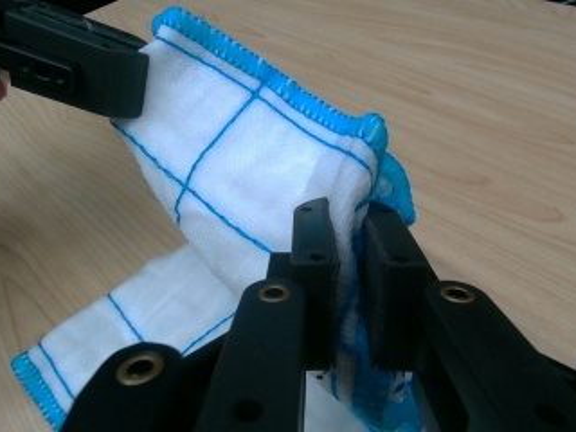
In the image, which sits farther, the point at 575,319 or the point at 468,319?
the point at 575,319

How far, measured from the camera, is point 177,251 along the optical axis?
8.19 inches

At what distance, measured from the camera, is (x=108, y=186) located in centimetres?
26.1

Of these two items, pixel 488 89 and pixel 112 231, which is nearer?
pixel 112 231

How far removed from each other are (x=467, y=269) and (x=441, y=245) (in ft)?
0.06

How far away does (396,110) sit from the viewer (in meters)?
0.28

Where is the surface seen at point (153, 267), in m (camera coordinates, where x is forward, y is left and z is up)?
(0.201, 0.068, -0.026)

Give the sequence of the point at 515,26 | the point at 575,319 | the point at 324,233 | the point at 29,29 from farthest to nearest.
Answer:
the point at 515,26, the point at 575,319, the point at 29,29, the point at 324,233

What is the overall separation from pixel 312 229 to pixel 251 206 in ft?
0.08

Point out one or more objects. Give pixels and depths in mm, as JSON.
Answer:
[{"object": "soft white woven cloth", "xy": [236, 170], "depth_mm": 110}]

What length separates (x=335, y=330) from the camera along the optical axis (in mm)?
84

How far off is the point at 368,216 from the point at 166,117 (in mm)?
70

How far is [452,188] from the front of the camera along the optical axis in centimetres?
22.2

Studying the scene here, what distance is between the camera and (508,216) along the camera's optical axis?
204 mm

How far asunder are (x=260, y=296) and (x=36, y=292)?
192 mm

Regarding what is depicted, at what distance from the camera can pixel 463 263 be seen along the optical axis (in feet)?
0.62

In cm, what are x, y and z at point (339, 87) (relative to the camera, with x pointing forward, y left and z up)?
(30.3, -4.0, 10.0)

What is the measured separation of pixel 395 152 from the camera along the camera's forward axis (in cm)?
24.8
